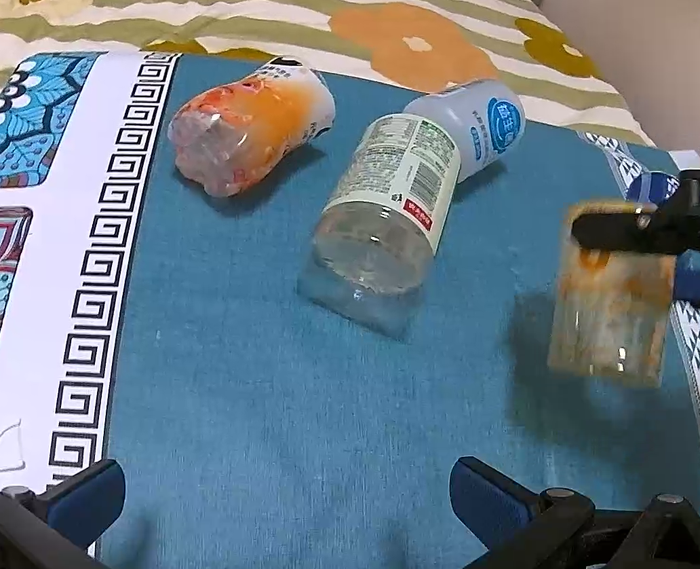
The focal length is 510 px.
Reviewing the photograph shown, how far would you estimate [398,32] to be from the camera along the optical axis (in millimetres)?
794

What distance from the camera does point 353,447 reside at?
0.752ft

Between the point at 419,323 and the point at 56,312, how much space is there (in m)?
0.191

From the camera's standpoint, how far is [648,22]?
3.028 ft

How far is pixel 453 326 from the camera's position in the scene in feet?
0.922

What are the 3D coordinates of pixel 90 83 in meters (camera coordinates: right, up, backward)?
(-0.179, 0.150, -0.310)

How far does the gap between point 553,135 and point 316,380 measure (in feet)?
1.080

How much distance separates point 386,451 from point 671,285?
0.512 ft

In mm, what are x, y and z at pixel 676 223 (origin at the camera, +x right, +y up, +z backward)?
(119, 26, -155)

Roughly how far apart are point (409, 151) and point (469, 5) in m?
0.900

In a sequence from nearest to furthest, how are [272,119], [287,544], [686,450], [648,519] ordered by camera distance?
[648,519]
[287,544]
[272,119]
[686,450]

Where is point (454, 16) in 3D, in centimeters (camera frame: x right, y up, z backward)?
(21.8, 53.1, -89.0)

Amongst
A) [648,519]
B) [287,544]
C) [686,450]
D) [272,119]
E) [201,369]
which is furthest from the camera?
[686,450]

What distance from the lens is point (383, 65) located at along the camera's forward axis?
2.397ft

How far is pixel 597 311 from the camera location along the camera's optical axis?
20.9 centimetres

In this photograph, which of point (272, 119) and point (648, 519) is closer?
point (648, 519)

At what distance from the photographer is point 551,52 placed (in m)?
0.919

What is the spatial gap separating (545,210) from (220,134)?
242 millimetres

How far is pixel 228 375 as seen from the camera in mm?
231

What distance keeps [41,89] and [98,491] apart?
31.2cm

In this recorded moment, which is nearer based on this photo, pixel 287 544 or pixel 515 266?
pixel 287 544

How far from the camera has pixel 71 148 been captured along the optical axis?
0.276 m
